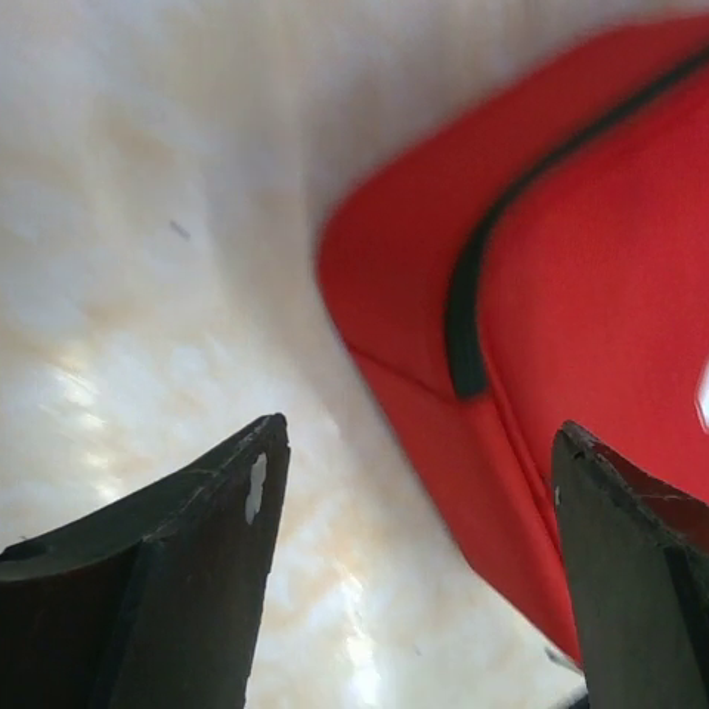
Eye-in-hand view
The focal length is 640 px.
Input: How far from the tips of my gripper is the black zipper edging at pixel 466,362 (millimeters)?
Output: 45 millimetres
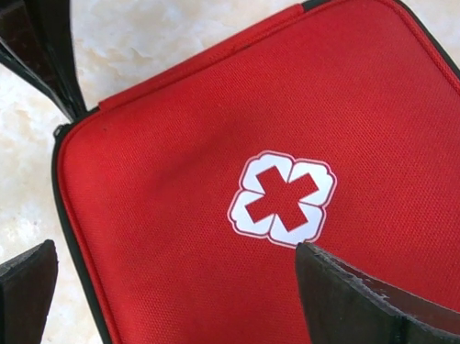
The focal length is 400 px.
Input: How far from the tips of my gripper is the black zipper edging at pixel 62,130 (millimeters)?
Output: 163 millimetres
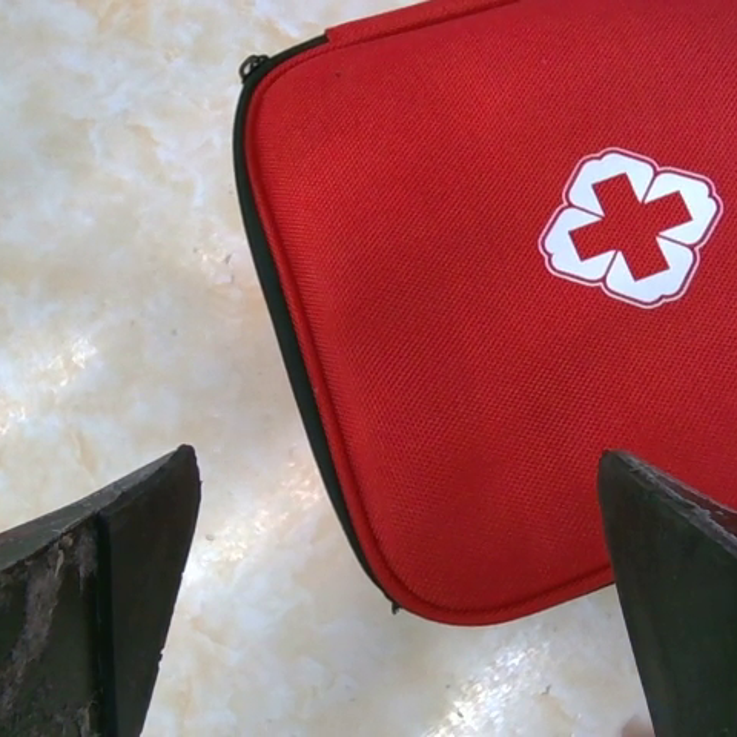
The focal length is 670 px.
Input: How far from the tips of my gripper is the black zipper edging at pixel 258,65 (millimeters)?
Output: 187 millimetres
